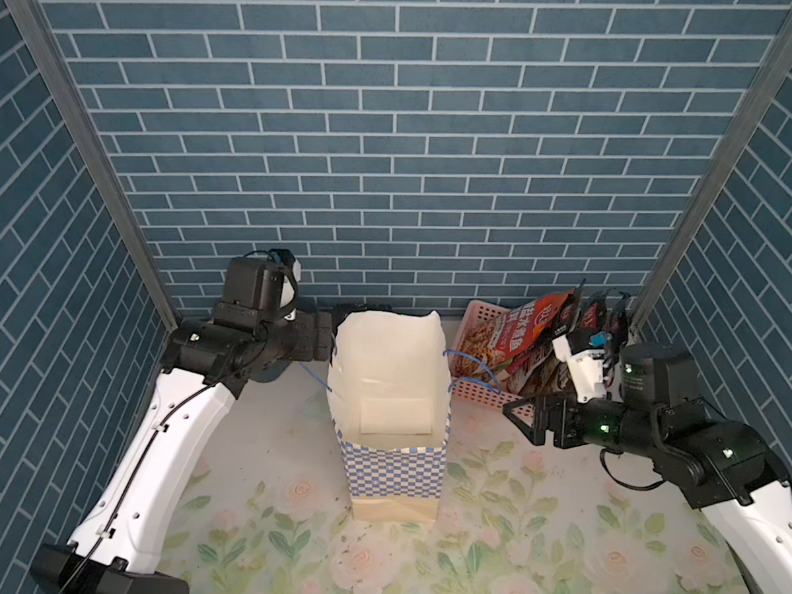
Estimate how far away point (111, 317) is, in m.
1.007
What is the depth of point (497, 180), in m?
0.997
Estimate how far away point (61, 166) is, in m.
0.849
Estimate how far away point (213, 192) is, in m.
1.005
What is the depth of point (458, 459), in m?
0.989
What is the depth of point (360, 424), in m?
1.033
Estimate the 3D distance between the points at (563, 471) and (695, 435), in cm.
52.9
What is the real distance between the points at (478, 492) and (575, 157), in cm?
68.0
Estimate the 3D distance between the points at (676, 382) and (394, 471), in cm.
41.6
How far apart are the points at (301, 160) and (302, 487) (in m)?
0.639
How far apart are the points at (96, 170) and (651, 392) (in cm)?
102.2
